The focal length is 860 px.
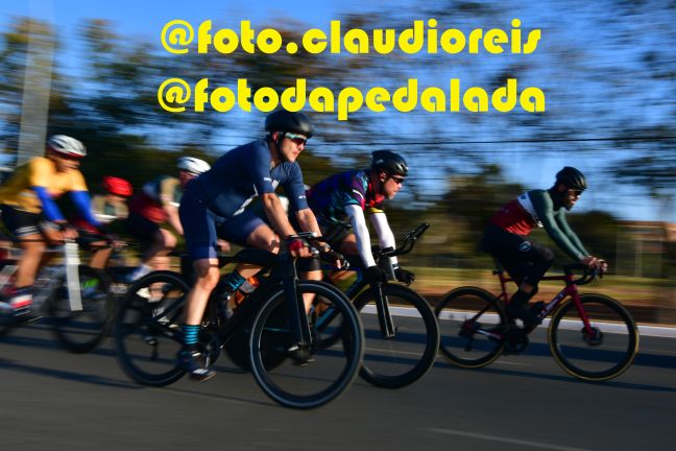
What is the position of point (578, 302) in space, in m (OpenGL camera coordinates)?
(1.97, -0.63, -7.07)

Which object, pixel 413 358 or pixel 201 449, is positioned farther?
pixel 413 358

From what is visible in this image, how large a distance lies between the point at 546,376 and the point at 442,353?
0.91 metres

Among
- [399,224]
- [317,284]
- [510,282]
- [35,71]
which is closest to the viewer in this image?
[317,284]

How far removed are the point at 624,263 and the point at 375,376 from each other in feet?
25.8

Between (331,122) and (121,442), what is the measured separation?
11.0m

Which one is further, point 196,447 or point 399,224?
point 399,224

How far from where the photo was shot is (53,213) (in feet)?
24.6

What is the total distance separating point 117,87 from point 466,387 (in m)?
12.8

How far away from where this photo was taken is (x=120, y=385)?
19.8ft

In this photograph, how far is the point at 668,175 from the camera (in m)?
12.0

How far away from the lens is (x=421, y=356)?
19.2 feet

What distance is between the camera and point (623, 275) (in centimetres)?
1284

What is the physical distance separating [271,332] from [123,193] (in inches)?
191

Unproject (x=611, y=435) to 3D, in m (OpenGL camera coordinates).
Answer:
(1.58, -1.21, -4.98)

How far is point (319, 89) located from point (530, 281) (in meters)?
8.96

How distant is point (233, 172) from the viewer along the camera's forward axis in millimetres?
5590

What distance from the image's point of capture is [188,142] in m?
16.1

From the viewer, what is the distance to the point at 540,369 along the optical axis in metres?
7.55

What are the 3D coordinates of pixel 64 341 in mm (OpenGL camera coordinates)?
(-2353, -1000, -7414)

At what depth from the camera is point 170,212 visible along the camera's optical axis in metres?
8.90

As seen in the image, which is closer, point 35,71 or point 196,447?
point 196,447

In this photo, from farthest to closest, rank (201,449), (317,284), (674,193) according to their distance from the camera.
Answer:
(674,193)
(317,284)
(201,449)
